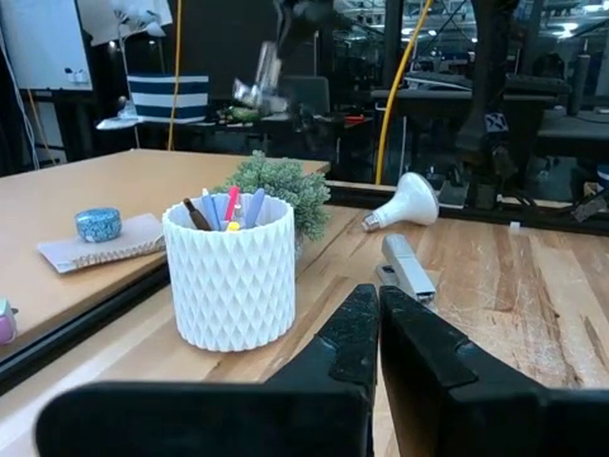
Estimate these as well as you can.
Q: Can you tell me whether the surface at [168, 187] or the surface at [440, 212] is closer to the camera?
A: the surface at [440, 212]
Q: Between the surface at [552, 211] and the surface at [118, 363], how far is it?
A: 69.5 cm
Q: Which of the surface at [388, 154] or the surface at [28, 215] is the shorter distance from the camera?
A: the surface at [28, 215]
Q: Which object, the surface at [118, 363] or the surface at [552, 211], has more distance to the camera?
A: the surface at [552, 211]
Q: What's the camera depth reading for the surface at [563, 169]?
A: 97.4 cm
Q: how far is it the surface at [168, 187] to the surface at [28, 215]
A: 26.5 cm
